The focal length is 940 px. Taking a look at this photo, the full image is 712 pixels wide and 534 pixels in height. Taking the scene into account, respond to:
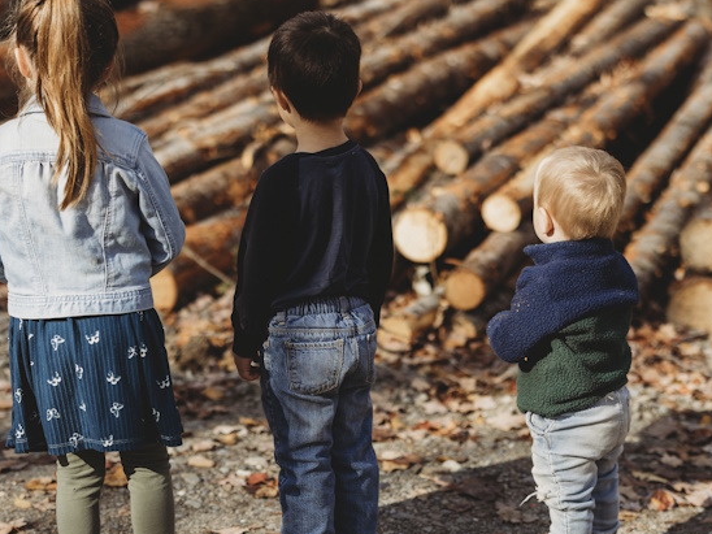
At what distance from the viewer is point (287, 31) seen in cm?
298

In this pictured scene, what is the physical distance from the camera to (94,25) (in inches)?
111

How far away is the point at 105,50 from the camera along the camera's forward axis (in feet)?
9.44

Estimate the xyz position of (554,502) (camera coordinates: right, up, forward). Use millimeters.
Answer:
(692, -824, 3309)

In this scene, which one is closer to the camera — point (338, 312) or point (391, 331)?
point (338, 312)

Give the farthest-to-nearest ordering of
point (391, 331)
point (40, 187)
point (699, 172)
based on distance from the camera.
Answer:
point (699, 172)
point (391, 331)
point (40, 187)

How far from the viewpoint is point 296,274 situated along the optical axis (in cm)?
307

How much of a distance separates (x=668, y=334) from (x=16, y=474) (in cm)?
446

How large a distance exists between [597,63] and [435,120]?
66.4 inches

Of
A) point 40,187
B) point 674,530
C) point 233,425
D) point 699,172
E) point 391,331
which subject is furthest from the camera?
point 699,172

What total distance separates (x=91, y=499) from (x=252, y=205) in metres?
1.08

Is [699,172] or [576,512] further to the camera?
[699,172]

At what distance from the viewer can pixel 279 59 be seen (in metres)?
2.99

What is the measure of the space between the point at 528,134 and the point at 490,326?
4.98 metres

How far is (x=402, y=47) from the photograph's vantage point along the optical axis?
1016 centimetres

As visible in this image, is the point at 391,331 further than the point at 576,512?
Yes

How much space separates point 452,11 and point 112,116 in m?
9.18

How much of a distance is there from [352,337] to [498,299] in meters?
3.82

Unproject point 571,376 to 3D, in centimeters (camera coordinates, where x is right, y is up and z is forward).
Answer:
(72, -37, 318)

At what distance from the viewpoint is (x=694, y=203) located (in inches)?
297

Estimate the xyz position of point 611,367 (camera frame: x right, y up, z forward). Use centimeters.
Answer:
(86, -34, 323)

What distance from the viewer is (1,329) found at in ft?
21.5

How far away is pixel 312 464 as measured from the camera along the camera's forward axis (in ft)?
10.3
